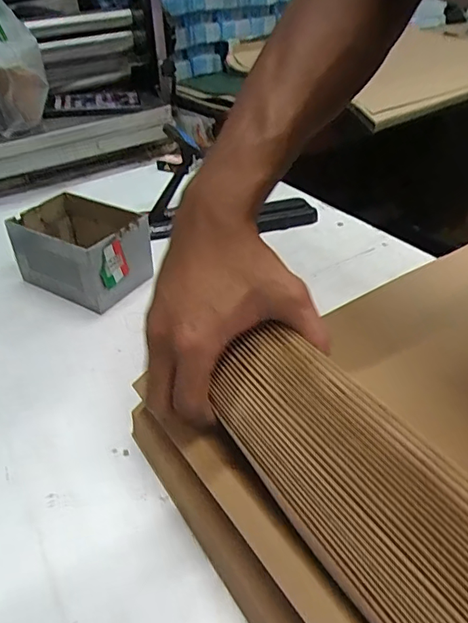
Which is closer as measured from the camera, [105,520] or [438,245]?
[105,520]

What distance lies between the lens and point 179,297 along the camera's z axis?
0.976 ft

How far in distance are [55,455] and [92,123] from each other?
2.011 feet

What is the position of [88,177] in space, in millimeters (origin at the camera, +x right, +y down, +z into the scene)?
(-254, -233, 871)

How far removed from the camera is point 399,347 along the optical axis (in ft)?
1.540

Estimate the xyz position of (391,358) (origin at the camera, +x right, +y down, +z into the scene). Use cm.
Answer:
(14.1, 4.2, 45.8)

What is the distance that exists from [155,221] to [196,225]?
1.490 feet

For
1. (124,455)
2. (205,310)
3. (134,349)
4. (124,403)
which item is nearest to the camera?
(205,310)

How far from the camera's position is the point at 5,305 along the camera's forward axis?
0.570 m

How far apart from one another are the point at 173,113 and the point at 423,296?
0.612m

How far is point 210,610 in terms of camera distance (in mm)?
313

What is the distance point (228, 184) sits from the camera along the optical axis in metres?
0.317

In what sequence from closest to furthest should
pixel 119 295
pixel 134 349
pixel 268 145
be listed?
1. pixel 268 145
2. pixel 134 349
3. pixel 119 295

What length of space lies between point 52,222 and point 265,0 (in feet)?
2.524

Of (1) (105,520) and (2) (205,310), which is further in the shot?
(1) (105,520)

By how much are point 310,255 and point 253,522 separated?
423 mm

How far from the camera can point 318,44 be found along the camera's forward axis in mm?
347

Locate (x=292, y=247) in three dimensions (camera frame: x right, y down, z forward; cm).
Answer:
(7.7, -8.4, 67.5)

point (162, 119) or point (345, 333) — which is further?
point (162, 119)

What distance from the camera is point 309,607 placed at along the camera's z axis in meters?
0.256

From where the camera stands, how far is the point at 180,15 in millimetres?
1006

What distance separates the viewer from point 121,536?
357 mm

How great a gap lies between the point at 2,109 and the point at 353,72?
0.622m
